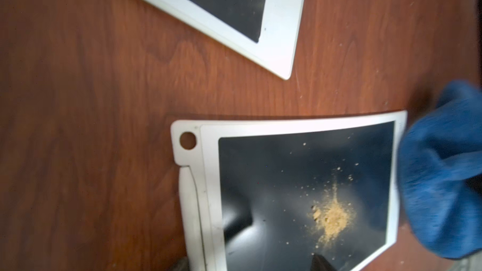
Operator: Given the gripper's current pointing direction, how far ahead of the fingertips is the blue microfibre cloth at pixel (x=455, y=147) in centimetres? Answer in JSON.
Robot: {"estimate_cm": 10.8}
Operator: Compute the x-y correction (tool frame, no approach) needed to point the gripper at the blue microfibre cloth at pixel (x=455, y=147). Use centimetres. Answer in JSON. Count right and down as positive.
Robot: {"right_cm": 21.0, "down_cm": -1.7}
